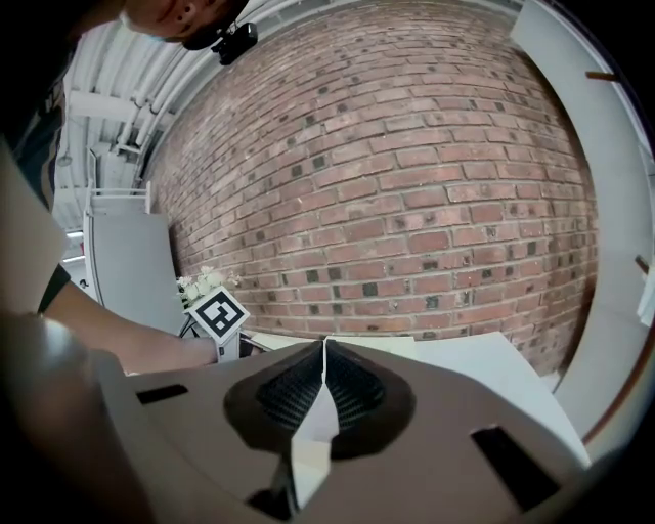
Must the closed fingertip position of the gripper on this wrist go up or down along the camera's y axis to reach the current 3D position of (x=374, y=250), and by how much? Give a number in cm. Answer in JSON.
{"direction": "up", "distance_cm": 8.7}

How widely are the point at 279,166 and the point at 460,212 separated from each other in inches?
22.35

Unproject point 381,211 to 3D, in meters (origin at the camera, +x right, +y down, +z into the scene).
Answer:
(0.143, -0.139, 0.395)

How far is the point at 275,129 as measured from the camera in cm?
45.0

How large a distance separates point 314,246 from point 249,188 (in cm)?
35.3

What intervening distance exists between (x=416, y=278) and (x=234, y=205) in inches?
27.75

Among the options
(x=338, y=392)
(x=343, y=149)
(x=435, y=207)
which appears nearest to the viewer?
(x=338, y=392)

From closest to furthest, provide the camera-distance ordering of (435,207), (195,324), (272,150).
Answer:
(195,324) < (435,207) < (272,150)

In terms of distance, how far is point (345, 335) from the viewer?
0.487 metres

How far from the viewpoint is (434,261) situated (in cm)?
36.8

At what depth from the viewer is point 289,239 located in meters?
0.499

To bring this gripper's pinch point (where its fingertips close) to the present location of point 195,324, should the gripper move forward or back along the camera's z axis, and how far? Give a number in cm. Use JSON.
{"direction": "forward", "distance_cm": 7.4}

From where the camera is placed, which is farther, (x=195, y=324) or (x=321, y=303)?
(x=321, y=303)

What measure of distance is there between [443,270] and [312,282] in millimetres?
390

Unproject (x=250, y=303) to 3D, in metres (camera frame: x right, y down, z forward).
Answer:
(-0.335, 0.176, 0.612)

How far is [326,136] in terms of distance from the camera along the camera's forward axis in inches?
15.82

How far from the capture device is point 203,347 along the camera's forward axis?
150 millimetres

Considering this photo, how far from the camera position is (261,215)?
52.1cm

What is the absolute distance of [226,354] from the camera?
0.523 feet

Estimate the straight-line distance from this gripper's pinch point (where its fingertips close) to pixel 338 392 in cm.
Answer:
4.2

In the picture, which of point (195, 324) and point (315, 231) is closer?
point (195, 324)

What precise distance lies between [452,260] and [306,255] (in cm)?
42.6

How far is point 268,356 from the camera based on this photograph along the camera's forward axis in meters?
0.081

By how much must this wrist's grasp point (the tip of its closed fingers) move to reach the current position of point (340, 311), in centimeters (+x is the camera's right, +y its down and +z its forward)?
(4.5, 10.4, 37.3)

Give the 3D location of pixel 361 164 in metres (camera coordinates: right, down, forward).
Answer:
(0.094, -0.277, 0.388)

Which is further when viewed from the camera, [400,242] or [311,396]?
[400,242]

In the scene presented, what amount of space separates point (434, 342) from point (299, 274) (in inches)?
18.59
